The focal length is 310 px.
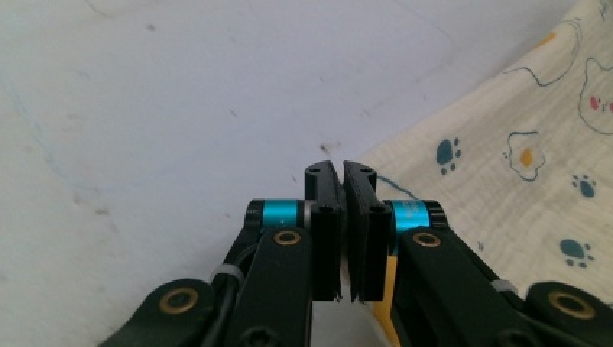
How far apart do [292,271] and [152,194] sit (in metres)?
0.117

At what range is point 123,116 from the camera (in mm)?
176

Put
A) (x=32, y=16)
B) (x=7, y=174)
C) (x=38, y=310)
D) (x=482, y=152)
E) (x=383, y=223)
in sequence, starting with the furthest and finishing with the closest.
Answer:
1. (x=32, y=16)
2. (x=482, y=152)
3. (x=7, y=174)
4. (x=38, y=310)
5. (x=383, y=223)

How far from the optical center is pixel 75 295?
12.5 cm

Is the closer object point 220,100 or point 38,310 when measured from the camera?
point 38,310

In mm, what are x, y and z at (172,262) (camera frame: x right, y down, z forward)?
(-58, 39, 136)

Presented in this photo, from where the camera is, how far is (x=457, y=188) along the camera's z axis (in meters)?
0.171

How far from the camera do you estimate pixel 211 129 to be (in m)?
0.178

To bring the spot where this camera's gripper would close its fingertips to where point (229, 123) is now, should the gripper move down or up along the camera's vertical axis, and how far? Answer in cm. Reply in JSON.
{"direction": "up", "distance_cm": 3.6}

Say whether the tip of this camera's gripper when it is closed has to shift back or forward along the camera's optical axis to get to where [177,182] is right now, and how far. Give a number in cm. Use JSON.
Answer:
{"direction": "forward", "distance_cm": 4.4}

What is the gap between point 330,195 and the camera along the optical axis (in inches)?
3.50

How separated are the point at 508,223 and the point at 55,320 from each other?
0.698 ft

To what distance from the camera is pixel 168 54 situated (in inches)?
8.21

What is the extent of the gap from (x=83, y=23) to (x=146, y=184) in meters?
0.146

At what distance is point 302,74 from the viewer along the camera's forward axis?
0.213 metres

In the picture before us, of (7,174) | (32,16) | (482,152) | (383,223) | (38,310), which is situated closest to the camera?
(383,223)

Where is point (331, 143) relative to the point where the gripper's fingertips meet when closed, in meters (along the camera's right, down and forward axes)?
(0.005, -0.025, 0.069)

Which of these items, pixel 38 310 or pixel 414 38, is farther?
pixel 414 38

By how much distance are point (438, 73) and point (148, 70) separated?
0.201 m

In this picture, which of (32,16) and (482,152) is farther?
(32,16)

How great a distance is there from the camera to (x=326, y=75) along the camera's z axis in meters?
0.214

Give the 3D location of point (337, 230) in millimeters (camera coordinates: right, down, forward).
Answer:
(8, 15, 81)

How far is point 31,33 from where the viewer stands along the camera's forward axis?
8.03 inches

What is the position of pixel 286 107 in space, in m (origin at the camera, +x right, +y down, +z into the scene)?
(-0.012, -0.041, 0.194)

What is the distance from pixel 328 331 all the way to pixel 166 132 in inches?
5.17

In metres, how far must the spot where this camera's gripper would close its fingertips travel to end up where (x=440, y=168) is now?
0.087
